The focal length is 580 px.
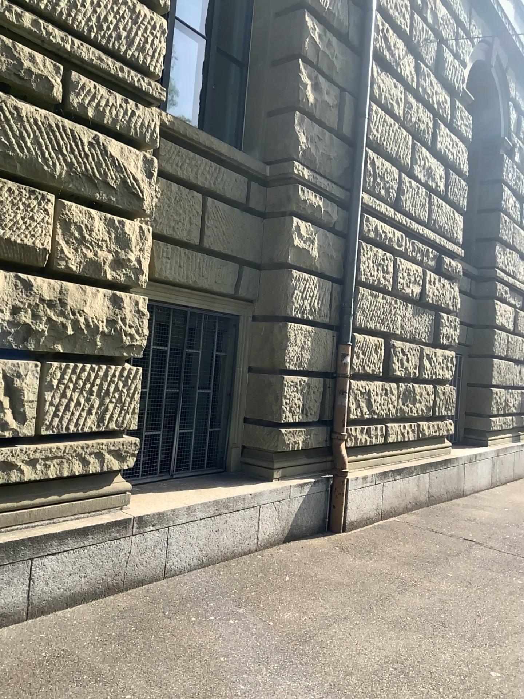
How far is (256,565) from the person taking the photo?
4625 millimetres

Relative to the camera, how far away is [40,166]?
348 cm

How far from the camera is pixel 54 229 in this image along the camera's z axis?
11.7 feet

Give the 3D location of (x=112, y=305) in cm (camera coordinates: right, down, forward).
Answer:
(-100, -24, 393)

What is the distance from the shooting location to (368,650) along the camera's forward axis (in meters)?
3.44

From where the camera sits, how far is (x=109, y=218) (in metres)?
3.89

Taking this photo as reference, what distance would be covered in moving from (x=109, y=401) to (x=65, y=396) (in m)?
0.34

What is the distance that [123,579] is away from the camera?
3.91m

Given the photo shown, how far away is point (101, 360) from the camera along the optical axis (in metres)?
3.88

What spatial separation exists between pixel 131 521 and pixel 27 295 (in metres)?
1.64

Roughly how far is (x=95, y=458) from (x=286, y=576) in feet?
5.64

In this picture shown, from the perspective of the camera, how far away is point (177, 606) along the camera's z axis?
12.1ft

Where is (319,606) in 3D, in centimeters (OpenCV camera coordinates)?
(39, 178, 392)

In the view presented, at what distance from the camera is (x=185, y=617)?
3.56 metres

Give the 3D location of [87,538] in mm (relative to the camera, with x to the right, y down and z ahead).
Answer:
(-1091, 1231, 3664)

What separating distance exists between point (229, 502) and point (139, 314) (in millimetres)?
1741

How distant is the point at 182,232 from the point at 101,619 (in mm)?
2991
